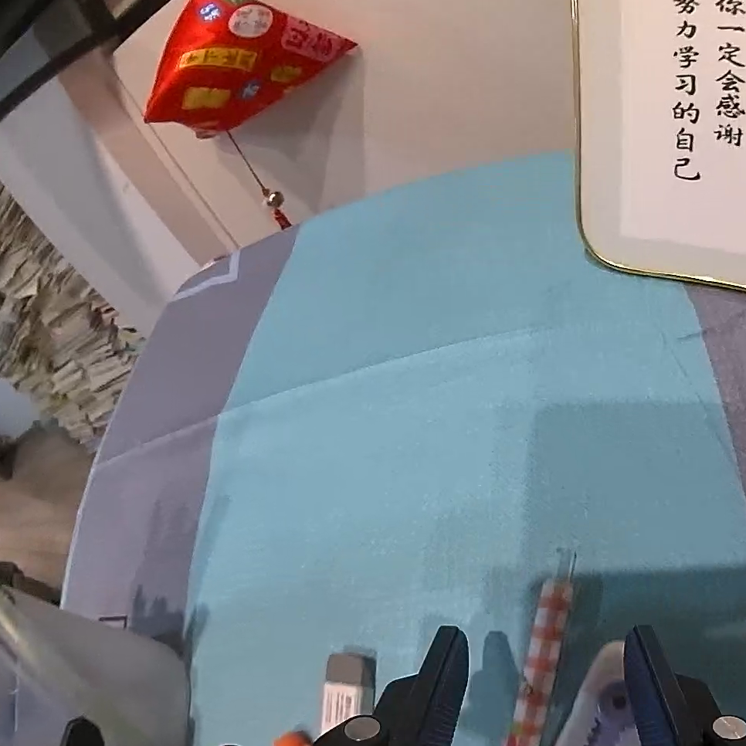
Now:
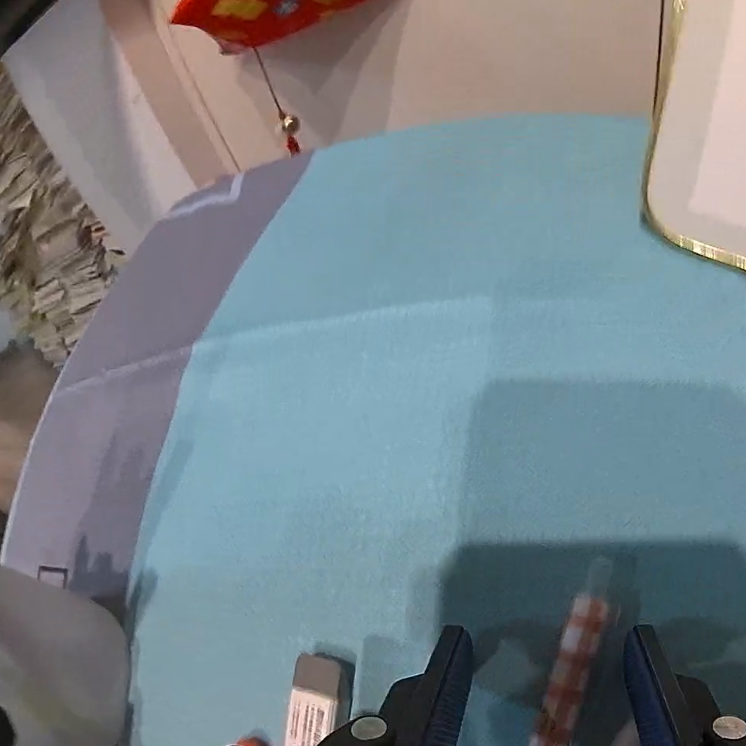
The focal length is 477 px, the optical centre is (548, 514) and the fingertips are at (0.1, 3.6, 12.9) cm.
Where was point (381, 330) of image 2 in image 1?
[377, 383]
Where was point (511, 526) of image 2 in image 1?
[498, 534]
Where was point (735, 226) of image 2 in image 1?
[664, 242]
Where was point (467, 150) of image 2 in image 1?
[433, 207]
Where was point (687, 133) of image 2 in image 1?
[606, 166]
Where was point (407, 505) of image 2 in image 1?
[408, 526]
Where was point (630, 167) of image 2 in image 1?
[568, 205]
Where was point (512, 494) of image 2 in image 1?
[496, 508]
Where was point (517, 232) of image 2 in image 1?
[482, 280]
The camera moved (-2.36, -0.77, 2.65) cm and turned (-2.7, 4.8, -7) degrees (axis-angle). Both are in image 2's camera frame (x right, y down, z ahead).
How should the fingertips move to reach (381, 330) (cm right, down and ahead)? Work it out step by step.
Same point in image 1: (377, 383)
Lens distortion: significant, but it mostly cancels in the depth
With the camera's turn undone = (377, 383) rotated by (2.7, -4.8, 7) degrees = (347, 330)
Parallax in x = 347 - 381 = -34 px
Pixels from centre = 347 - 548 = -201 px
Depth = (focal length * move right - pixels from centre * move ahead) / parallax = (477 * (-2.36) - (-201) * 2.65) / (-34) = (-1125.72 - (-532.65)) / (-34) = -593.07 / (-34) = 17.4 cm
Right of the camera: about -6.7 cm
Down from the camera: about -7.4 cm
Offset = (right, down, depth) - fingertips = (-6.7, -7.4, 17.4) - (0.1, 3.6, 12.9) = (-6.8, -11.0, 4.5) cm
Would the fingertips close on that exact spot? no
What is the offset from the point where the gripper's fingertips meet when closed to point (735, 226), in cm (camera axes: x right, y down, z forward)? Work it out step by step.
Same point in image 1: (664, 242)
Lens distortion: too large to triangulate
Depth: about 15.6 cm
Right of the camera: about 7.5 cm
Down from the camera: about -11.6 cm
Offset = (right, down, depth) - fingertips = (7.5, -11.6, 15.6) - (0.1, 3.6, 12.9) = (7.4, -15.2, 2.7) cm
Would the fingertips close on that exact spot? no
